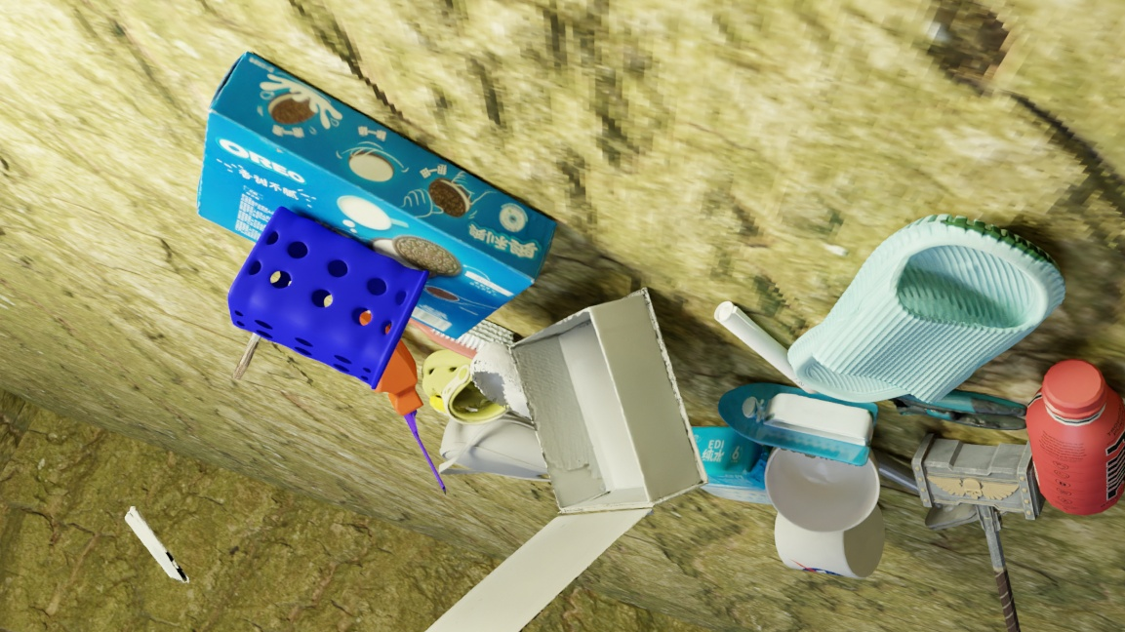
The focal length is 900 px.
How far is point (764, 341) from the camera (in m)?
0.705
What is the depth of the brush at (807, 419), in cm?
77.4
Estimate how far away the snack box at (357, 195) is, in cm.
67.9
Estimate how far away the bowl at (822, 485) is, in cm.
84.1
